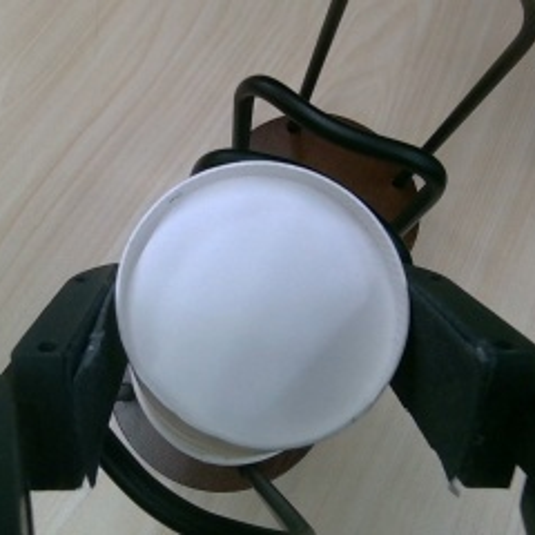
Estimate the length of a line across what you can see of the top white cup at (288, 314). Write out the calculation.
Physical size ≈ 5.0 cm
Edges: (117, 318), (409, 312)
Apparent size = √((409 - 117)² + (318 - 312)²) = 292 px
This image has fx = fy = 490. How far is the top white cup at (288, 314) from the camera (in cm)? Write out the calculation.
Depth = focal length × physical size / apparent size = 490 × 5.0 / 292 = 8.4 cm
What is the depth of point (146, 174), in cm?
26.8
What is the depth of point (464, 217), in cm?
26.5
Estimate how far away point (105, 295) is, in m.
0.089
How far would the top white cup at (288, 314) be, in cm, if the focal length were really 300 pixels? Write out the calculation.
Depth = focal length × physical size / apparent size = 300 × 5.0 / 292 = 5.1 cm
